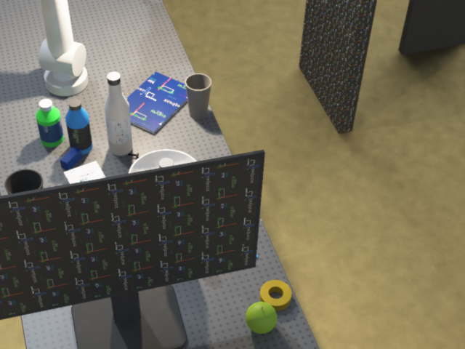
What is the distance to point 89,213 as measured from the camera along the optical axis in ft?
4.490

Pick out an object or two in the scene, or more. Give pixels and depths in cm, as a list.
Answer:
- bottle (78, 127): 192.1 cm

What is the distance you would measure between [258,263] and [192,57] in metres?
2.072

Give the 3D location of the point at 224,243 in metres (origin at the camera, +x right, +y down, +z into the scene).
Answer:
(-0.015, 0.132, 1.533)

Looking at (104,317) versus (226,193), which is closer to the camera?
(226,193)

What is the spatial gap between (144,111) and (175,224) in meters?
0.696

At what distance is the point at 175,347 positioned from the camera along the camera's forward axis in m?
1.609

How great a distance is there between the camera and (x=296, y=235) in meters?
2.982

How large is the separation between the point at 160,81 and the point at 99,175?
0.394 m

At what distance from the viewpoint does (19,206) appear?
1.312m

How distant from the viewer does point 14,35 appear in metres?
2.310

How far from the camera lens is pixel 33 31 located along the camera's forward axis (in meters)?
2.327

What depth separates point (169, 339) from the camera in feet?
5.319

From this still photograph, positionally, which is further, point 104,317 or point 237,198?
point 104,317

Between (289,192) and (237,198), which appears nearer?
(237,198)

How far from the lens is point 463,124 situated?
3.432 metres

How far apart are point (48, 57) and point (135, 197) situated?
0.838 metres

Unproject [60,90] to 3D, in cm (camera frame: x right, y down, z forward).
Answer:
(-45.7, -22.3, 211.7)
